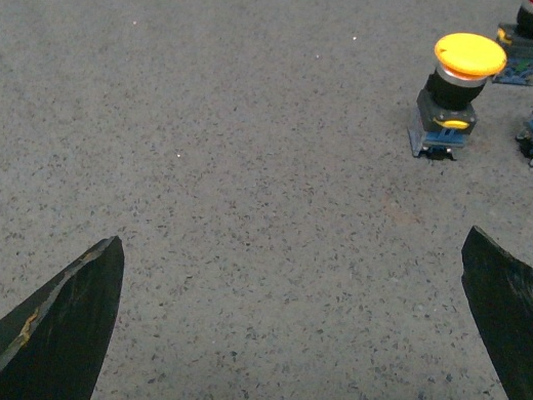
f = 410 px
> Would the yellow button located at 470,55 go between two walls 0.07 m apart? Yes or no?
yes
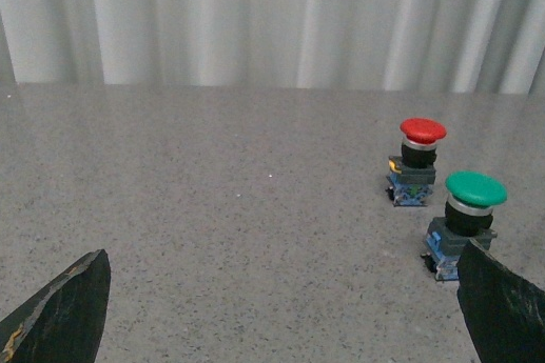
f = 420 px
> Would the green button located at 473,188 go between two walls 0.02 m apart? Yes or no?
no
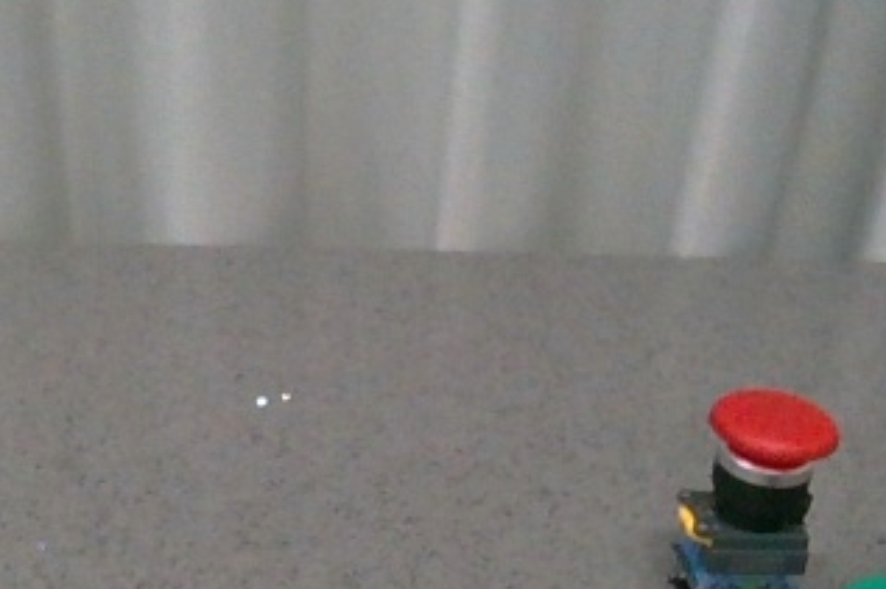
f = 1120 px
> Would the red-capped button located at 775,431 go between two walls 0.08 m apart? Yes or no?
yes
